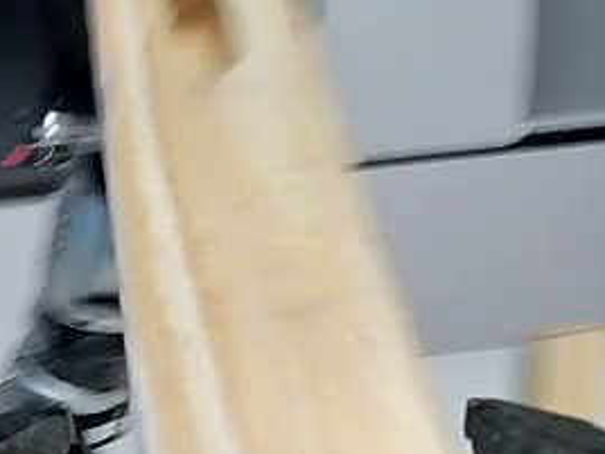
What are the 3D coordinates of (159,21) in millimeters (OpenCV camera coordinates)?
(-26, -36, 135)

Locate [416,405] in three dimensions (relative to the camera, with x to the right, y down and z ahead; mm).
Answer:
(16, 25, 94)

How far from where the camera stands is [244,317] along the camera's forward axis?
0.334 ft

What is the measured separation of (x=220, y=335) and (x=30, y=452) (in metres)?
0.031

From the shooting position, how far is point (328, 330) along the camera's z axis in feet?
0.334

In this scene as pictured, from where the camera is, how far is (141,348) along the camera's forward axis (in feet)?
0.337

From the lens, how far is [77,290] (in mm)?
312

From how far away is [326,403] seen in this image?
94 mm

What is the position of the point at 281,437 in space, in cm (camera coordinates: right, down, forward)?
(-0.3, 2.8, 9.0)

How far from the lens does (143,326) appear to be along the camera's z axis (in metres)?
0.105

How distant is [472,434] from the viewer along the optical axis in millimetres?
99

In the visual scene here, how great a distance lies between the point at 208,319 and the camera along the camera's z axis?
0.333 feet

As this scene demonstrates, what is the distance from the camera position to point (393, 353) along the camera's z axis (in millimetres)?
100
